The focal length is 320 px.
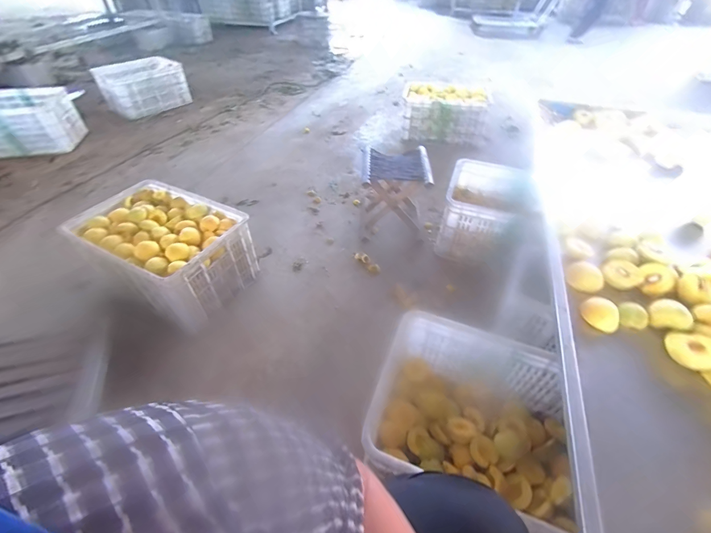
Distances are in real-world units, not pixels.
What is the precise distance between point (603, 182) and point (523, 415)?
36.56 inches

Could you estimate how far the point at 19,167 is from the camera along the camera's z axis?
1908mm

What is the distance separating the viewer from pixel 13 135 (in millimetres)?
1981

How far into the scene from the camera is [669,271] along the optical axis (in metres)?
0.695

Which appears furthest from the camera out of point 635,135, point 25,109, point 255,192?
point 25,109

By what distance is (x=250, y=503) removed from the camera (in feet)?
0.547

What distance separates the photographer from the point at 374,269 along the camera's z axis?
4.436 ft

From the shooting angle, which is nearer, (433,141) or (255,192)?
(255,192)

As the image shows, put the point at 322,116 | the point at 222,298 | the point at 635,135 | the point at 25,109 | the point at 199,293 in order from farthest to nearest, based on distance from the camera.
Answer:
1. the point at 322,116
2. the point at 25,109
3. the point at 635,135
4. the point at 222,298
5. the point at 199,293

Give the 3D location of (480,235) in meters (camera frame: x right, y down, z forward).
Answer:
(0.494, -0.122, 1.266)

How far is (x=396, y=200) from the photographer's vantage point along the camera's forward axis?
141.0 centimetres

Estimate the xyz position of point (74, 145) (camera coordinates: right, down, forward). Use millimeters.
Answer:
(-1867, -808, 2139)

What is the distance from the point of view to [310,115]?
2.551 m

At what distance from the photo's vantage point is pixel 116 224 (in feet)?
3.665

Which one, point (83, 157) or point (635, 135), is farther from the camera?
point (83, 157)

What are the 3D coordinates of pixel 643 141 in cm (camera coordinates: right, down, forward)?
(116.7, -50.6, 130.3)

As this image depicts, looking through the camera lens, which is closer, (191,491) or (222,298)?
(191,491)

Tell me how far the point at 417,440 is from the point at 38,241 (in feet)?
6.249

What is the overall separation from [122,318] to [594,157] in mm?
1836

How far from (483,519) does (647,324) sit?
51.5cm

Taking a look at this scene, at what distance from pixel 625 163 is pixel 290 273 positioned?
1.354 metres

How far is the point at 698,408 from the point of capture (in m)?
0.593

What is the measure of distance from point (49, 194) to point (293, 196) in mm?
1302
